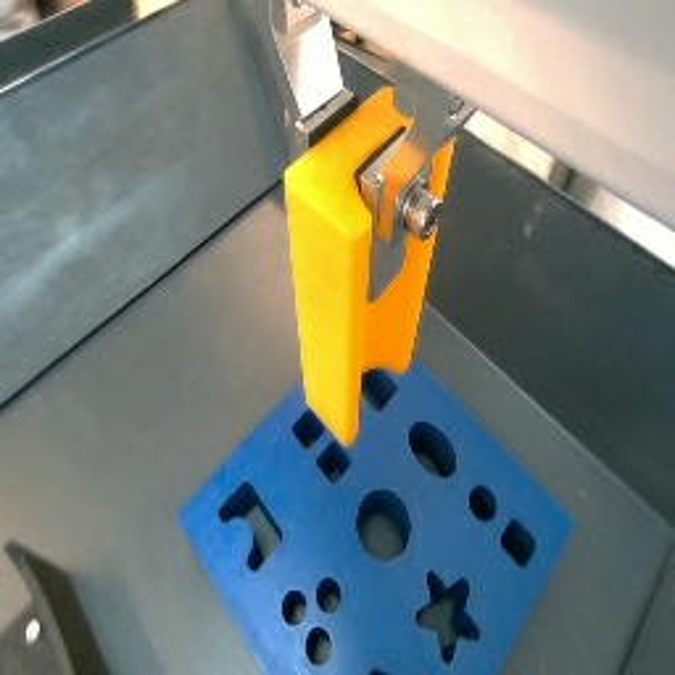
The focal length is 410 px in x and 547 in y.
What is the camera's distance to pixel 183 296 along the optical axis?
502 millimetres

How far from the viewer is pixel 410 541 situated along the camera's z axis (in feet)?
1.06

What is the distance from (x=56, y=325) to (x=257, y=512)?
288 mm

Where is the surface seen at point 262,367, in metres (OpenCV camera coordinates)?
(-0.075, 0.025, 0.455)

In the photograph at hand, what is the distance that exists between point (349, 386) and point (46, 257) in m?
0.45

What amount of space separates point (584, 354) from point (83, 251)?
535 millimetres

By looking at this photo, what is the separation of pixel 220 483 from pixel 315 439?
0.321ft

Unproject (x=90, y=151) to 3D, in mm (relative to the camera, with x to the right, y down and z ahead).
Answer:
(-279, -162, 475)

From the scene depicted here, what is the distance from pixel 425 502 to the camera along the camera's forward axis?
335 millimetres

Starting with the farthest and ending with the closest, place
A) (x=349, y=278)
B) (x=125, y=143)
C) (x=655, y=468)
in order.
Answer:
(x=125, y=143)
(x=655, y=468)
(x=349, y=278)

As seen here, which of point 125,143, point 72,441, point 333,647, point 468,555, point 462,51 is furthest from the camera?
point 125,143

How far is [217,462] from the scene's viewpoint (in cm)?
40.7

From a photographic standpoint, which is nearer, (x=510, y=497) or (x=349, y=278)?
(x=349, y=278)

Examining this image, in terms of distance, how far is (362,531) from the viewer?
1.217 feet

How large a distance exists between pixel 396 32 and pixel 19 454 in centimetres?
49.0

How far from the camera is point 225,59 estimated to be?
54.7cm

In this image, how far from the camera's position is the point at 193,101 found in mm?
530

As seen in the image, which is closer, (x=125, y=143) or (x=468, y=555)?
(x=468, y=555)

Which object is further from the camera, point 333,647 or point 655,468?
point 655,468

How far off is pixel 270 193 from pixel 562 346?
39.5 cm

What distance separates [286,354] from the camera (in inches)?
18.19

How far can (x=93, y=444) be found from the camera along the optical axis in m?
0.42

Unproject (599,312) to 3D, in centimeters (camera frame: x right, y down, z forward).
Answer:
(23.3, -1.6, 35.2)
